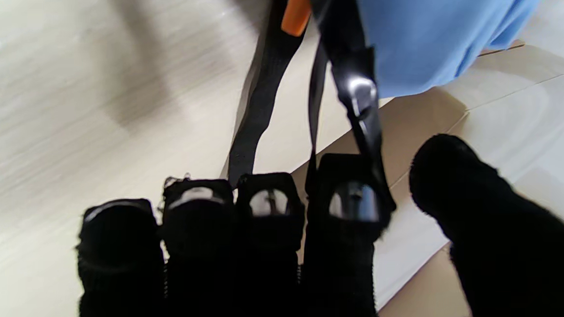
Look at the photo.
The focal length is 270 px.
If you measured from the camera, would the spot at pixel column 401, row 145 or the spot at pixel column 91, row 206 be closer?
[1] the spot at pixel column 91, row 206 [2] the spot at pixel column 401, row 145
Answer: [1]
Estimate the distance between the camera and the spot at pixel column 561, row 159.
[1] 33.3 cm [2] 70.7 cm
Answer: [1]
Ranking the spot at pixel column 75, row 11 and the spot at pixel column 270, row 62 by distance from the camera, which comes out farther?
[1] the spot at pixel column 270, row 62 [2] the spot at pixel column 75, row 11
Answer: [1]
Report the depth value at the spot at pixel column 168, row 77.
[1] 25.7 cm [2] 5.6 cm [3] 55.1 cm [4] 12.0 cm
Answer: [4]
